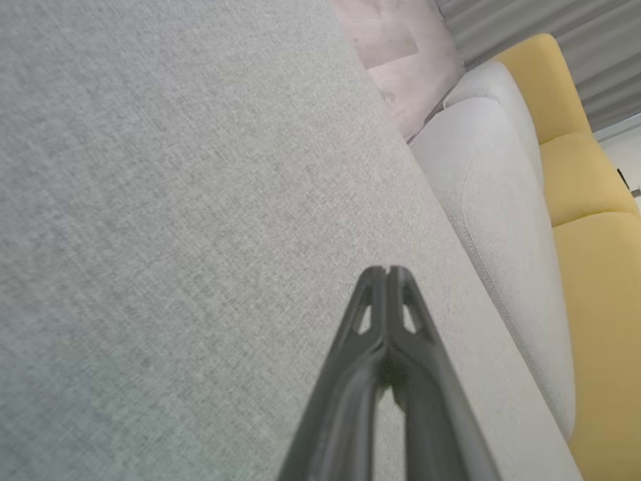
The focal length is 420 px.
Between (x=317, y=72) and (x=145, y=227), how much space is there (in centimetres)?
17.9

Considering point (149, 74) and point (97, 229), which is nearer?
point (97, 229)

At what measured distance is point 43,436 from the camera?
0.360 ft

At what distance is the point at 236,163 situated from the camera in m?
0.187

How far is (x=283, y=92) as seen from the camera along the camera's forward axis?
237mm

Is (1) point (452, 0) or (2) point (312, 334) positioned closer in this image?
(2) point (312, 334)

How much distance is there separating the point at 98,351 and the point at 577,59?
3652mm

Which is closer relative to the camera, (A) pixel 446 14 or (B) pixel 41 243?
(B) pixel 41 243

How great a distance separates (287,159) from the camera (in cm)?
21.5

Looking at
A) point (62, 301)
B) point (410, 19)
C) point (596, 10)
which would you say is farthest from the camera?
point (596, 10)

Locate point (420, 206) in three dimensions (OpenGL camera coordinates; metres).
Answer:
(0.082, 0.028, -0.339)

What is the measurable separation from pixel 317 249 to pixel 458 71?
3112 mm

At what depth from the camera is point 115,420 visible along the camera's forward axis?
0.122 metres

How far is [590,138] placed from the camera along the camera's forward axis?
2206 millimetres

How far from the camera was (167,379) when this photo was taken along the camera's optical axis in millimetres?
135

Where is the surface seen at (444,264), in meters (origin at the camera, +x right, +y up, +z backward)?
(0.101, -0.019, -0.333)

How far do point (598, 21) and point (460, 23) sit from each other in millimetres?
985

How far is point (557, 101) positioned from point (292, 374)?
2.755 meters

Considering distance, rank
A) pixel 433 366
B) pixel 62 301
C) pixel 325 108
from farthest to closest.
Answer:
1. pixel 325 108
2. pixel 62 301
3. pixel 433 366

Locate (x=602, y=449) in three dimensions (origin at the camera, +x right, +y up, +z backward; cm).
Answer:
(53.3, -40.2, -71.5)

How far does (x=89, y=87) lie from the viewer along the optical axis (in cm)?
14.9

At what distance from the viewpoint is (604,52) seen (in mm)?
2776

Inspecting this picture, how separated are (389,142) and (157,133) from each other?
0.219 metres
